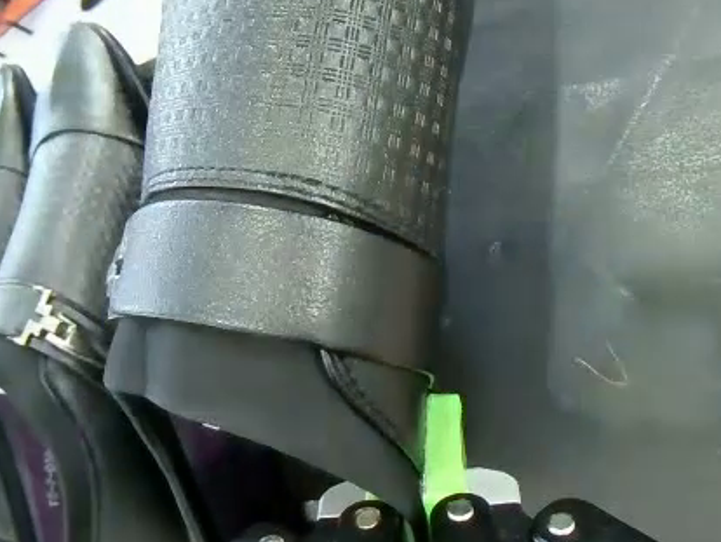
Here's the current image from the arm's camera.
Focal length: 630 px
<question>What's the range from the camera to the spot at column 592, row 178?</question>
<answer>approx. 191 millimetres</answer>
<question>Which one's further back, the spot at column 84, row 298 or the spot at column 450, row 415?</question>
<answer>the spot at column 84, row 298</answer>
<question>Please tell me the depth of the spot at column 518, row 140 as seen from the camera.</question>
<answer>approx. 203 millimetres</answer>
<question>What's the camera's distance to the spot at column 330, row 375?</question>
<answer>approx. 105 millimetres</answer>
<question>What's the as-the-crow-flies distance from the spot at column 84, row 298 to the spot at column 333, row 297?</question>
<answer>approx. 166 millimetres</answer>
